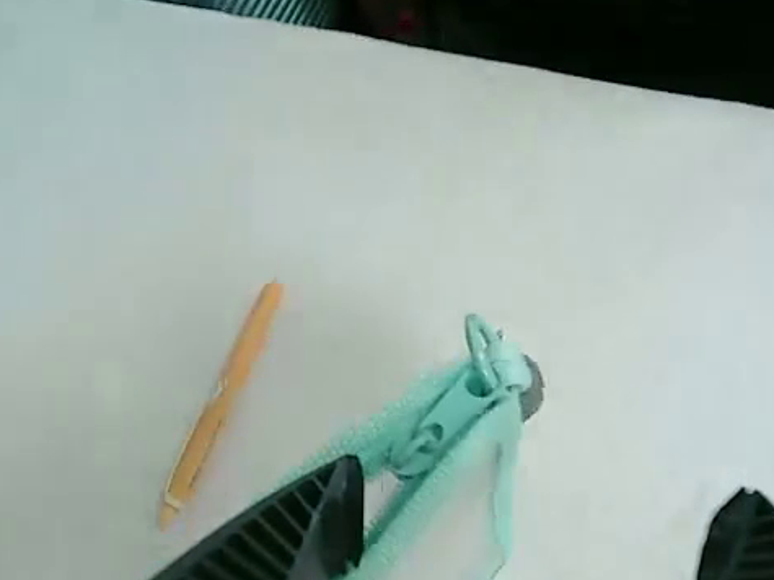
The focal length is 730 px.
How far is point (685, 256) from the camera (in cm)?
37.3
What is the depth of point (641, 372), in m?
0.355
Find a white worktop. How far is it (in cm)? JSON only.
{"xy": [57, 166], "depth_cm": 44.0}
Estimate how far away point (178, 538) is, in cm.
35.4
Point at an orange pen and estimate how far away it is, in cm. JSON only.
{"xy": [222, 401], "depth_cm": 37.3}
